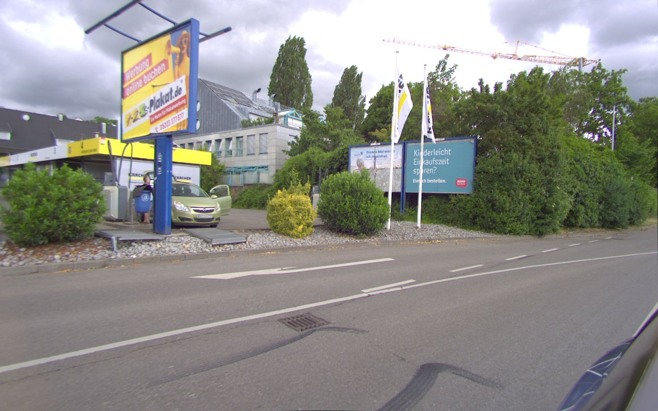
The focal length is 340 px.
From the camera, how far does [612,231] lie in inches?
775

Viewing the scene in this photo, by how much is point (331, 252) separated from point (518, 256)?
564 centimetres

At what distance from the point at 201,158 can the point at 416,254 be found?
1679cm

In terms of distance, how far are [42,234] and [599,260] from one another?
1346 centimetres

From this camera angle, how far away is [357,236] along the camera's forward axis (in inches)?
456

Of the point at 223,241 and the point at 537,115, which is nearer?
the point at 223,241

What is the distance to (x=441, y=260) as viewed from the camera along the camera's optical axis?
884 cm

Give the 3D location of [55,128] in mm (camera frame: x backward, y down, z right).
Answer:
(-55497, -11482, -43929)

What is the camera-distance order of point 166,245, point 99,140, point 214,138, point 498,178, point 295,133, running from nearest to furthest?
point 166,245 < point 498,178 < point 99,140 < point 295,133 < point 214,138

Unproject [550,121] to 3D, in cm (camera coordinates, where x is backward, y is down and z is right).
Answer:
(-1607, -366, 1068)

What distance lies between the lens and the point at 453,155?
57.3 feet

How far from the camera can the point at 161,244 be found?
800cm

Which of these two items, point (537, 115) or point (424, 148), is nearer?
point (537, 115)

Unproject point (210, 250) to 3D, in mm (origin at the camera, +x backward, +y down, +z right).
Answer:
(-8162, 1126, -2739)

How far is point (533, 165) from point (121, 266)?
53.2 ft

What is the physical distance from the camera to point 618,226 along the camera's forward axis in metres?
21.0

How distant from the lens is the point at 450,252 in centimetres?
1016

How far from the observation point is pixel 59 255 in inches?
259

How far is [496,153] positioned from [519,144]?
98cm

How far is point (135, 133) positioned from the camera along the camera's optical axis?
9951 millimetres

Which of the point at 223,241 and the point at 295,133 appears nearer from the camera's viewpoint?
the point at 223,241

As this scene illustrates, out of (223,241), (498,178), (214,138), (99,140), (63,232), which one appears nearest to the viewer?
(63,232)

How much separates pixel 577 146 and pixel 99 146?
2453 centimetres
